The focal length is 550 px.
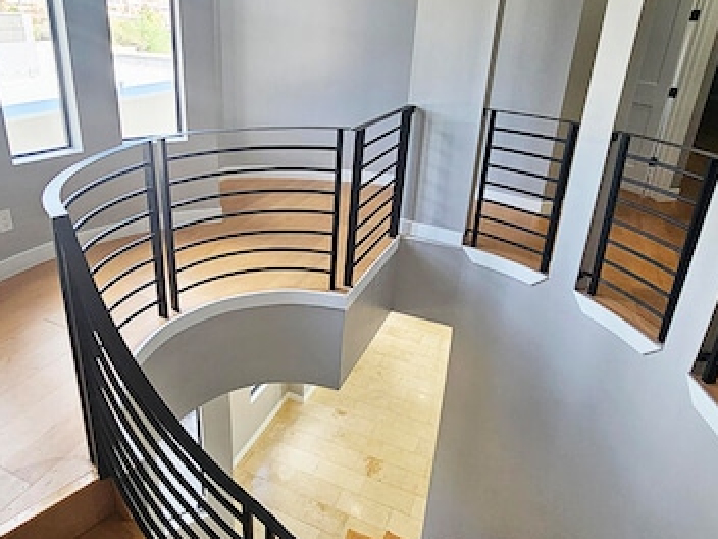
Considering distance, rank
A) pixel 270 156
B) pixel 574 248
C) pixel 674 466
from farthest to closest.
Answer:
pixel 270 156 > pixel 574 248 > pixel 674 466

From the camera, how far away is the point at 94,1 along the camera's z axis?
286cm

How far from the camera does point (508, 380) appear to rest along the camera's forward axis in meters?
3.55

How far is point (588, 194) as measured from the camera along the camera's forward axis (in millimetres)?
2879

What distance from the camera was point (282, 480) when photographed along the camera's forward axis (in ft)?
18.0

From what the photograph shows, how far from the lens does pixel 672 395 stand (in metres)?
2.53

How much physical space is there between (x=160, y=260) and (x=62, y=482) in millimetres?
972

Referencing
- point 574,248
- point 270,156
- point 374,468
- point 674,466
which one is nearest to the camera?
point 674,466

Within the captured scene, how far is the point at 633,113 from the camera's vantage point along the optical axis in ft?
14.9

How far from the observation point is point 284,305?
2902 mm

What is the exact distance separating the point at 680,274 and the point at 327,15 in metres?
3.03

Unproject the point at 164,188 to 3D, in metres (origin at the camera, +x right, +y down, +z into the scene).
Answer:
(-0.85, -0.35, 2.26)

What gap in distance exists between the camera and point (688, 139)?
4.42 metres

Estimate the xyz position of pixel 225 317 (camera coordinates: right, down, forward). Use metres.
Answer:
(-0.70, 0.23, 2.76)

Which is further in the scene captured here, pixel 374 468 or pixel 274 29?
pixel 374 468

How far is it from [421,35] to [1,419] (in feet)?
9.58

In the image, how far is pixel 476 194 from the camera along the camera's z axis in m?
3.71

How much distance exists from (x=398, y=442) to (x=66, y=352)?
4246 millimetres

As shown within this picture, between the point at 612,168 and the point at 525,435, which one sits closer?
the point at 612,168

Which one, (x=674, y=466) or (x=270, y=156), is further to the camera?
(x=270, y=156)

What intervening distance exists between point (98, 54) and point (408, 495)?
462cm

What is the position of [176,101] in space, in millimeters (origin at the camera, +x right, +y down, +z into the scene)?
(-1249, -1146, 3492)

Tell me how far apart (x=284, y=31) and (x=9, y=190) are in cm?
236
